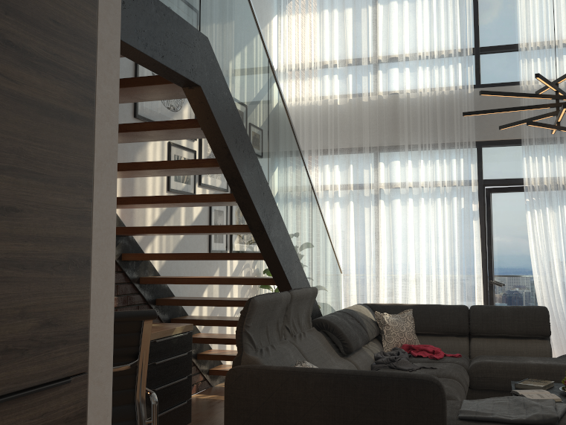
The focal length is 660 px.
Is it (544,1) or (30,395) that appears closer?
(30,395)

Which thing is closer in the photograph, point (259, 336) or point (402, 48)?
point (259, 336)

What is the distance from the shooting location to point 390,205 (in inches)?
299

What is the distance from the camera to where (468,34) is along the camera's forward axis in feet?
24.2

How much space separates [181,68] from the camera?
2967 mm

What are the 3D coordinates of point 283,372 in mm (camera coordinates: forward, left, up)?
(3184, -4, -765)

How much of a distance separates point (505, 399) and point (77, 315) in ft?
8.01

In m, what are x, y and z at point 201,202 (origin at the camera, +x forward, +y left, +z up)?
(3.97, 0.49, 0.06)

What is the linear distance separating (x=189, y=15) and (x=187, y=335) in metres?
2.11

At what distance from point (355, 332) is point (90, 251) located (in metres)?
3.10

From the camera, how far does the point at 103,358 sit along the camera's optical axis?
2062 millimetres

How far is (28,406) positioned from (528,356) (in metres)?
4.53

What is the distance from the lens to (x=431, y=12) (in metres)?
7.53

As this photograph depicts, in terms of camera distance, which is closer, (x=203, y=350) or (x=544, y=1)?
(x=203, y=350)

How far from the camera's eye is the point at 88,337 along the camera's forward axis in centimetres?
200

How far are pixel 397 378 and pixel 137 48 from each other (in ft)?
6.00

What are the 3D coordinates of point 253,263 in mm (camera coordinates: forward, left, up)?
(7245, 325, -552)

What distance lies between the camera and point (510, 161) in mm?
7429

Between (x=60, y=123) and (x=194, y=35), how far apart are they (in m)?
1.37

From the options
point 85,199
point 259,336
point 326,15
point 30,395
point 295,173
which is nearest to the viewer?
point 30,395

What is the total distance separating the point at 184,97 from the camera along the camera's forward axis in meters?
3.51

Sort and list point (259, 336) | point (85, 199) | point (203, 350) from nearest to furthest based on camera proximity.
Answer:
point (85, 199) < point (259, 336) < point (203, 350)

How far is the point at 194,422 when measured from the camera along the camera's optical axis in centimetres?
483
